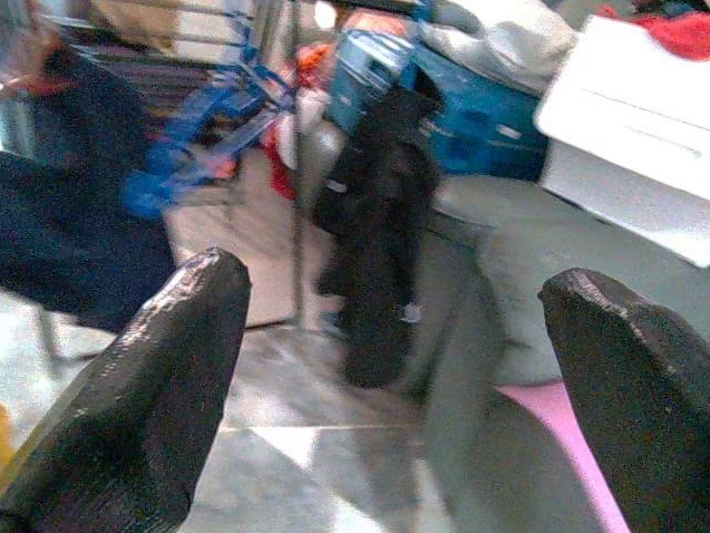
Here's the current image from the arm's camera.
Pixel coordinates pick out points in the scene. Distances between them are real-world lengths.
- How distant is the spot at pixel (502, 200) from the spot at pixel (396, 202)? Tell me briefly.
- I get 12.9 in.
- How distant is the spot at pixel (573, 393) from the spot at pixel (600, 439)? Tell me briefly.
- I get 0.4 in.
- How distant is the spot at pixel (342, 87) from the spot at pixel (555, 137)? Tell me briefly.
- I get 23.1 in.
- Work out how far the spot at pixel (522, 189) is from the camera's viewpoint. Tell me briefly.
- Roughly 34.0 in.
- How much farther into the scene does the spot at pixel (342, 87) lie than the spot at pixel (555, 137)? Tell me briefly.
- Around 15.0 in deeper.
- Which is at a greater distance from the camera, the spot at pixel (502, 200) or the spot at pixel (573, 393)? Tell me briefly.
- The spot at pixel (502, 200) is the more distant one.
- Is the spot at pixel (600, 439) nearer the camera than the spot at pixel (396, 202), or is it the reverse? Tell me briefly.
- I'd say the spot at pixel (600, 439).
